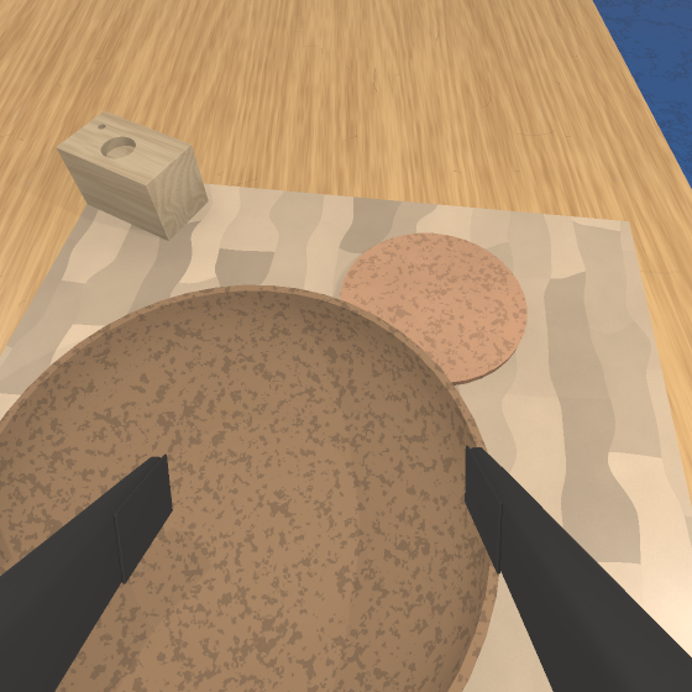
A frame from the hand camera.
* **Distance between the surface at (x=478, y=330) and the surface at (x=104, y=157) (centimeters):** 22.6 cm
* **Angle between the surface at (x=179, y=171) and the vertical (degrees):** 0 degrees
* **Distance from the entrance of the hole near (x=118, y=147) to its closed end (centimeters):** 0.6 cm
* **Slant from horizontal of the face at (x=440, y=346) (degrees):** 0 degrees
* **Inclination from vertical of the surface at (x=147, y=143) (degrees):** 90 degrees
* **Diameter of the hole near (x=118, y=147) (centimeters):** 1.9 cm
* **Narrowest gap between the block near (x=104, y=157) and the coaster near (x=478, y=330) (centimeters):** 10.7 cm
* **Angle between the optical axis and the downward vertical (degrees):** 32 degrees
